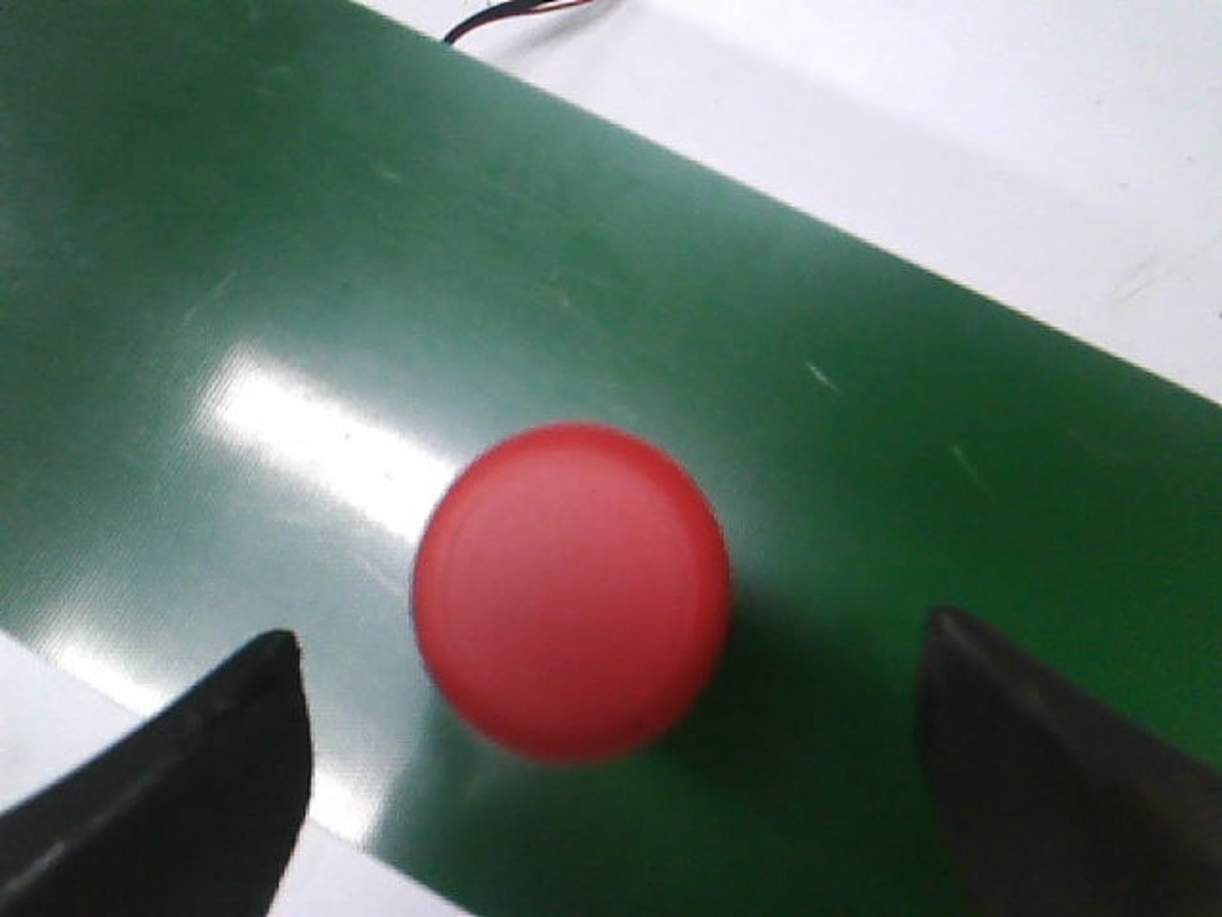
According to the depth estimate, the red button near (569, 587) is 0.109 meters from the camera.
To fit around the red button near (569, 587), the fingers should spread 0.038 meters.
